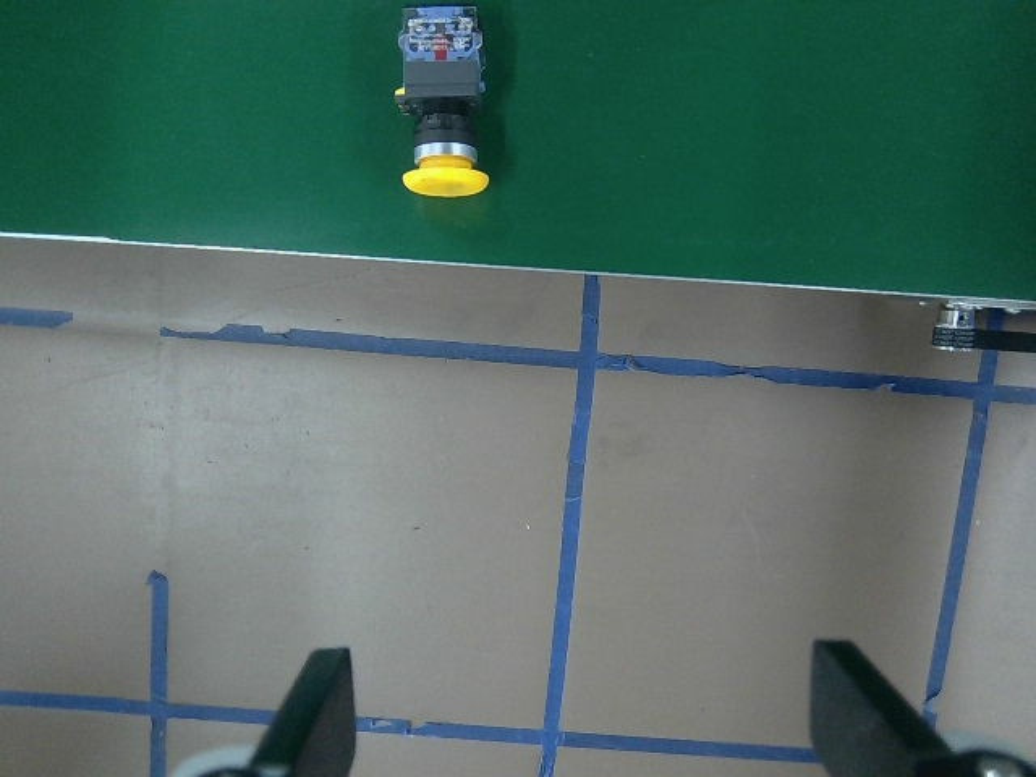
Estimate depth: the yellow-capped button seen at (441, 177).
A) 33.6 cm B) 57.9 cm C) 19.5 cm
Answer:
A
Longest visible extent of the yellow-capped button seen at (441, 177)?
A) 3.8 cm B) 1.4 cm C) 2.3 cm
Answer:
A
